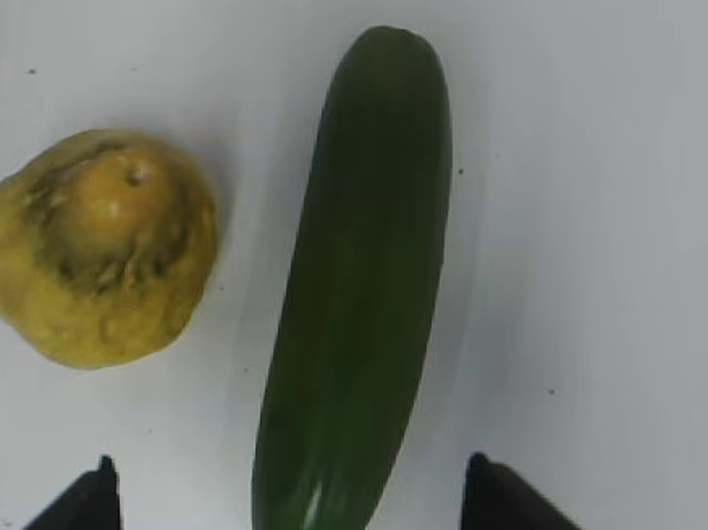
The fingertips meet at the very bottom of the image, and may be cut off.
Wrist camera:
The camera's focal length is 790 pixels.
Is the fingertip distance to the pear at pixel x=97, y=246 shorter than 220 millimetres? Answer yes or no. yes
